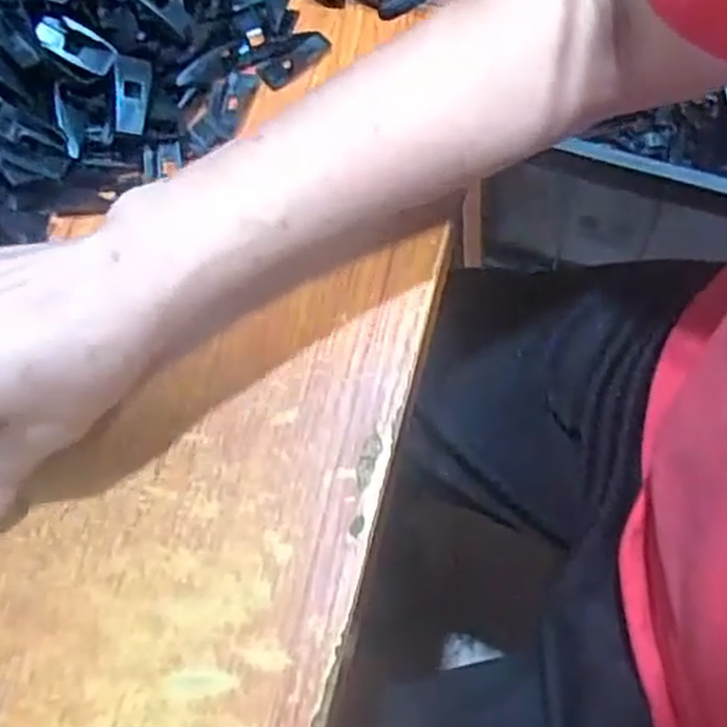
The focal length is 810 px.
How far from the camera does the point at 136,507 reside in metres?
0.374

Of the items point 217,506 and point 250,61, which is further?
point 250,61

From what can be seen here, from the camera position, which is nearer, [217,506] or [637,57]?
[637,57]

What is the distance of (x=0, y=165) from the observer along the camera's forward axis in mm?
407

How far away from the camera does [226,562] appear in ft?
1.182

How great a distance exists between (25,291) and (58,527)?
0.370 feet

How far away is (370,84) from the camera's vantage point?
322 millimetres

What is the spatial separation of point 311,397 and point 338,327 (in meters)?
0.035

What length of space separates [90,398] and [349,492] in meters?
0.110

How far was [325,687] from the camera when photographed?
33.9 cm

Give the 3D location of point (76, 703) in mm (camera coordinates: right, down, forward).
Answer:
(-106, 125, 352)

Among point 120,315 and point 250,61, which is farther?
point 250,61

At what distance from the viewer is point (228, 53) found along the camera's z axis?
1.452 feet

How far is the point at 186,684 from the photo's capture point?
0.348m

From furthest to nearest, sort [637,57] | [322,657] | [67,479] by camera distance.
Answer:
[67,479] → [322,657] → [637,57]

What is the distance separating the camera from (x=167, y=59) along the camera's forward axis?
0.427 metres

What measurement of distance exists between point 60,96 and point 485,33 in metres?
0.227

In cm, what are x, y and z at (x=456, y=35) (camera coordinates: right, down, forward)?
(3.8, -13.6, 32.0)

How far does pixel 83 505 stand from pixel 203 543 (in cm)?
5.6

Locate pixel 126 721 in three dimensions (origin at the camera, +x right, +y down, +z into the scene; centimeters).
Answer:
(-8.6, 13.1, 34.8)

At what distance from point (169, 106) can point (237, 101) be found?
3.6 cm

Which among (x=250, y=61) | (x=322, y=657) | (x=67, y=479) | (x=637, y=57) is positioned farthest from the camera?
(x=250, y=61)

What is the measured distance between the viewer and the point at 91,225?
430 millimetres
